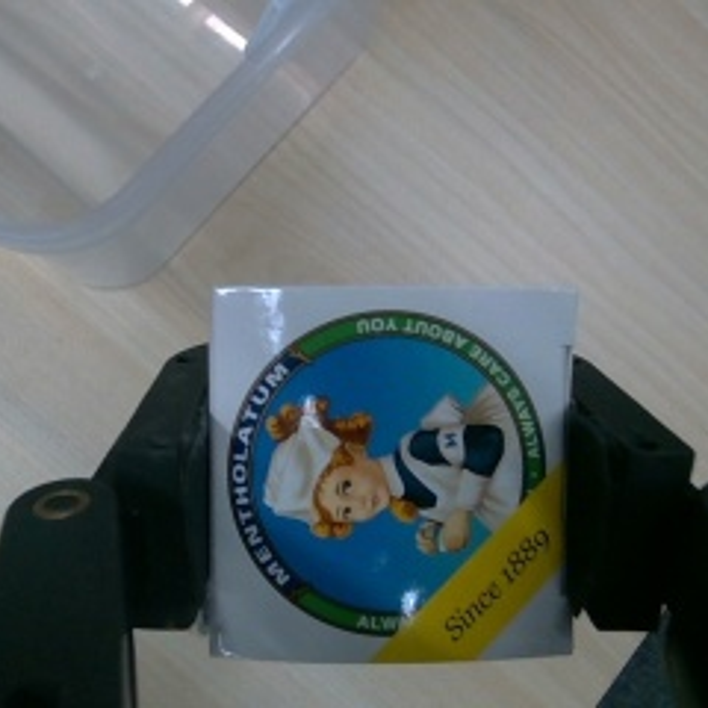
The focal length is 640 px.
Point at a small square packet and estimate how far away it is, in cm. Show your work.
Location: (390, 390)
Edges: (389, 662), (394, 288)
Size in pixels = √((394 - 389)² + (662 - 288)²) = 374 px
Real size ≈ 4.7 cm
Depth = focal length · real size / size in pixels = 640 · 4.7 / 374 = 8.0 cm
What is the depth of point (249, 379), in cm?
8.0
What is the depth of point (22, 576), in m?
0.06
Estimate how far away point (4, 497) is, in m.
0.25
